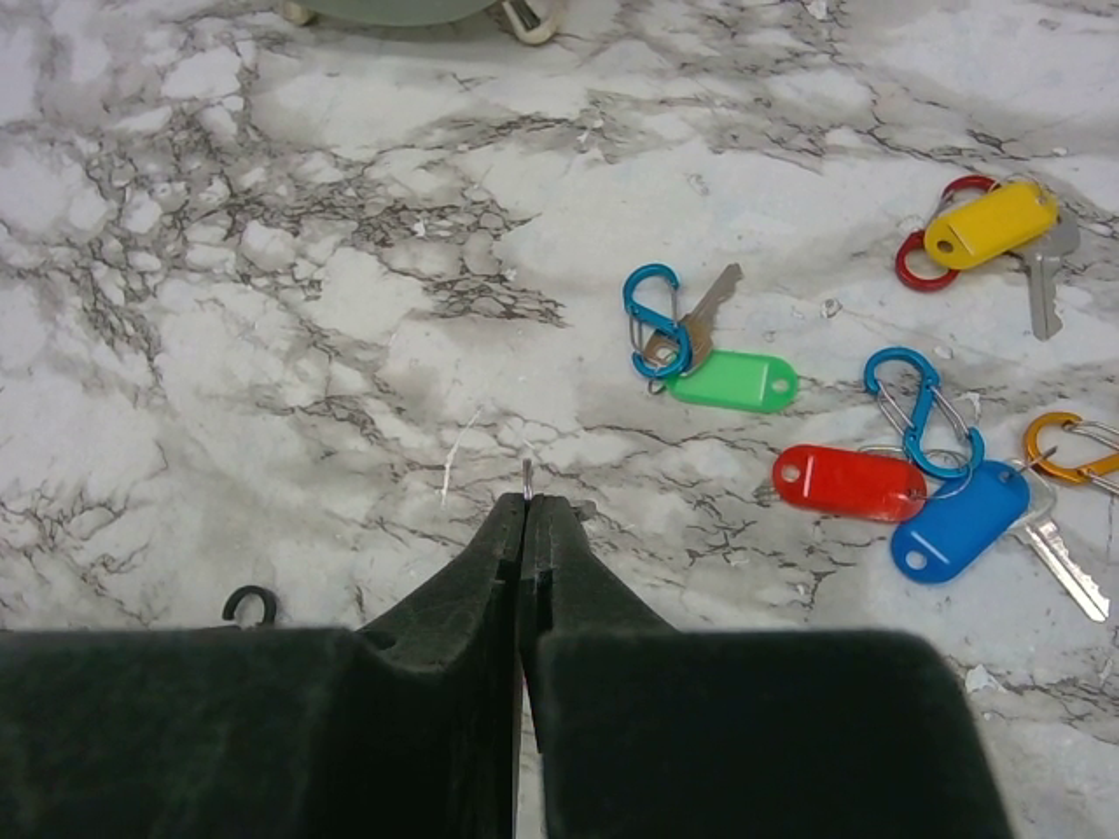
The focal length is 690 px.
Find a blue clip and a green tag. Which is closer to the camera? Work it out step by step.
Blue clip: at (911, 423), depth ≈ 22.8 cm
Green tag: at (731, 380), depth ≈ 25.4 cm
Comparison: 22.8 < 25.4
Answer: blue clip
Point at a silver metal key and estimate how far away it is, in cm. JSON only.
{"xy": [1046, 252], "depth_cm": 24.2}
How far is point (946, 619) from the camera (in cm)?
21.3
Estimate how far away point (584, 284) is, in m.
0.287
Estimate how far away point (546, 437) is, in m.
0.268
